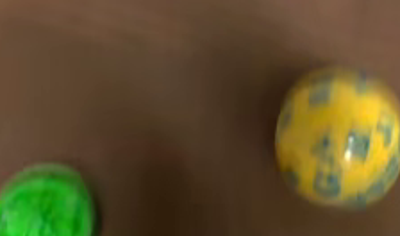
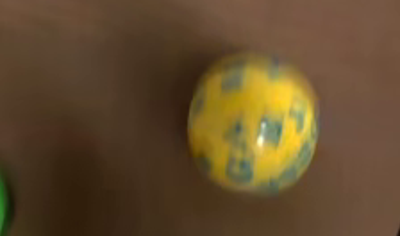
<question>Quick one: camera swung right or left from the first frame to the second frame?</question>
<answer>Right</answer>
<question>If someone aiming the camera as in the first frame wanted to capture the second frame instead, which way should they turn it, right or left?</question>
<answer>Right</answer>
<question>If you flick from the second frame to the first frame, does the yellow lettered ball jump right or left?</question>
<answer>Right</answer>
